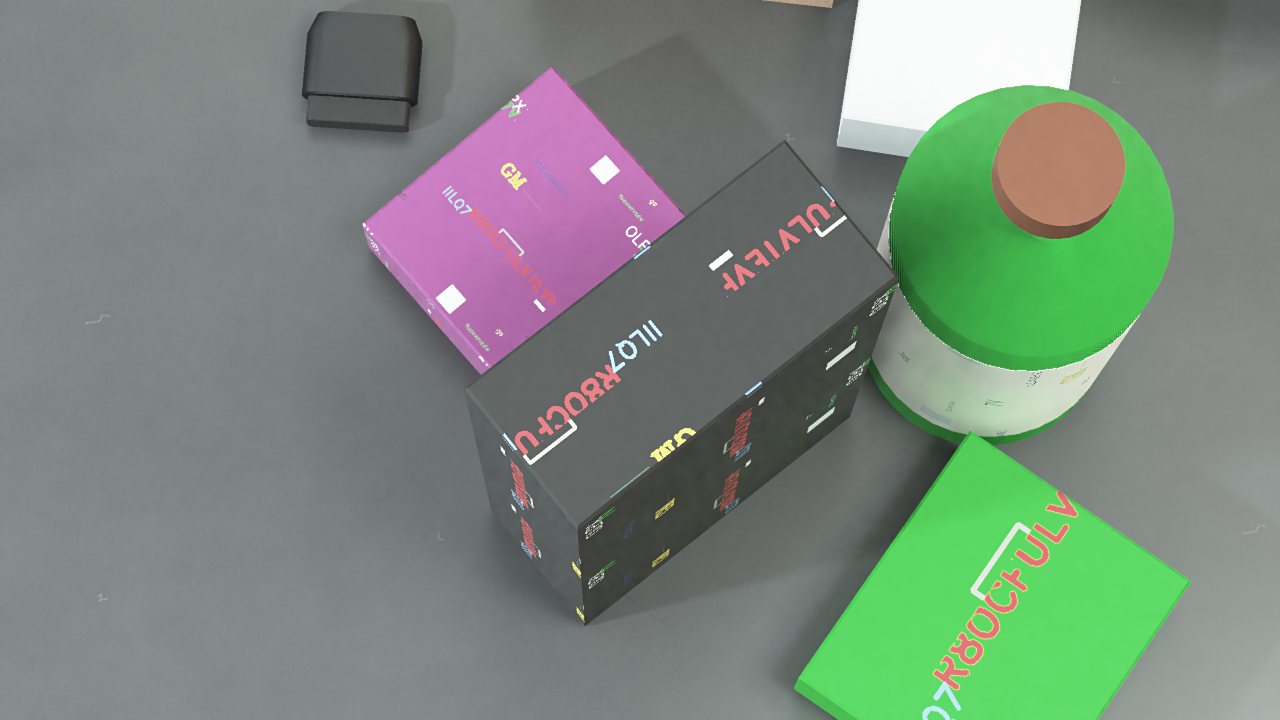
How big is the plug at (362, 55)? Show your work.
Physical span ≈ 3.4 cm
Edge pixels: (358, 129), (365, 13)
Span in pixels = √((365 − 358)² + (129 − 13)²) = 116 px
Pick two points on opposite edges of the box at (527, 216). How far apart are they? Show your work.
Physical span ≈ 7.1 cm
Edge pixels: (421, 305), (619, 141)
Span in pixels = √((619 − 421)² + (305 − 141)²) = 257 px
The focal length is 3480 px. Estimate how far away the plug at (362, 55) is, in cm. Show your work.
Distance = focal length × physical span ÷ span in pixels = 3480 × 3.4 ÷ 116 = 102.0 cm
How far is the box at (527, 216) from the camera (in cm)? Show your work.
Distance = focal length × physical span ÷ span in pixels = 3480 × 7.1 ÷ 257 = 96.1 cm
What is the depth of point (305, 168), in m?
0.998
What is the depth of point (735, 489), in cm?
94.2
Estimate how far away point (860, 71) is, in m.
0.972
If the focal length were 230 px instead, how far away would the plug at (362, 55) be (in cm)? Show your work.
Distance = focal length × physical span ÷ span in pixels = 230 × 3.4 ÷ 116 = 6.7 cm
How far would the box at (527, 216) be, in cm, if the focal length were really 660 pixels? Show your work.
Distance = focal length × physical span ÷ span in pixels = 660 × 7.1 ÷ 257 = 18.2 cm
